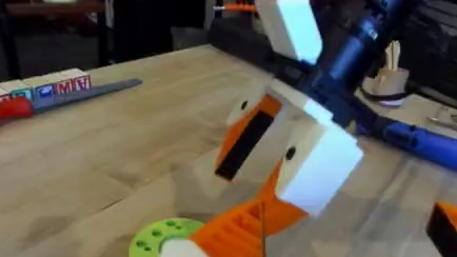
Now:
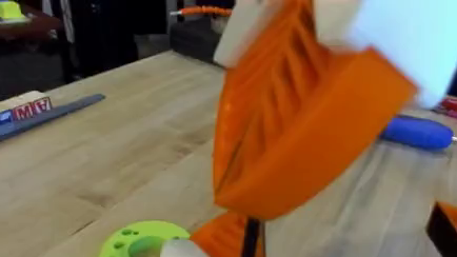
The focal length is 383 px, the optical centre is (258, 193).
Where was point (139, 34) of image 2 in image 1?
[177, 26]
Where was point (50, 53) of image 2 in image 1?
[87, 36]
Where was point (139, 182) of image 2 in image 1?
[168, 168]
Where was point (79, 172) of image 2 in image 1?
[111, 151]
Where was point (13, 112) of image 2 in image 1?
[54, 86]
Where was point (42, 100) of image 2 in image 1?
[83, 78]
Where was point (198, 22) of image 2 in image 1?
[239, 19]
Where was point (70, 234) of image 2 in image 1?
[97, 209]
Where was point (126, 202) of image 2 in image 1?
[154, 186]
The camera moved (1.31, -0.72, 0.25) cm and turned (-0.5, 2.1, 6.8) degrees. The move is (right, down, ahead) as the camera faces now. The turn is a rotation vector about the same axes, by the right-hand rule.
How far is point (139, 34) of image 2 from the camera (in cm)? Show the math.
Match in image 1: (177, 26)
Lens distortion: small
Corrected for the turn = (177, 26) rotated by (0.5, -2.1, -6.8) degrees = (142, 32)
Parallax in x = 142 - 139 = 3 px, too small to triangulate
Depth: about 196.3 cm
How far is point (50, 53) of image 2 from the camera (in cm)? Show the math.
Match in image 1: (87, 36)
Lens distortion: small
Corrected for the turn = (87, 36) rotated by (0.5, -2.1, -6.8) degrees = (51, 52)
Parallax in x = 51 - 50 = 1 px, too small to triangulate
Depth: about 305.5 cm
